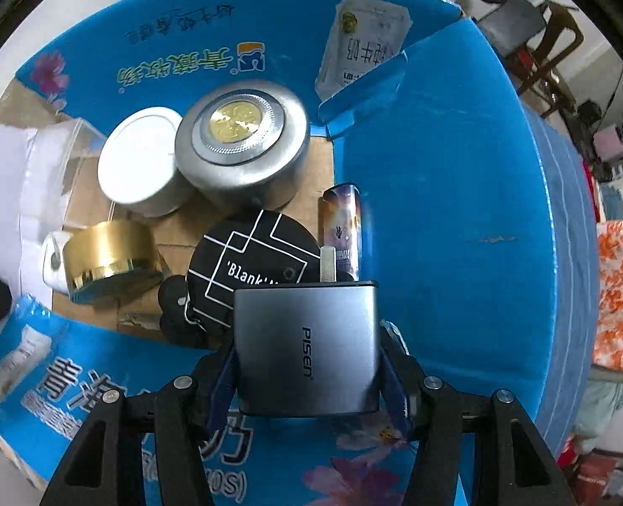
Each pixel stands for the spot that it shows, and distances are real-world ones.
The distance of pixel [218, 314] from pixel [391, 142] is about 12.4 cm.
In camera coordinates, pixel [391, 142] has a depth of 12.4 cm.
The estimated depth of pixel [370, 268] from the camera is 13.2 cm.
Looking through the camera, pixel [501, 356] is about 6.8 cm away.
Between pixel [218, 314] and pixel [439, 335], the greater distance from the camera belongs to pixel [218, 314].
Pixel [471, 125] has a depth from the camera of 8.4 cm.
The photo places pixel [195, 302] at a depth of 11.8 cm.
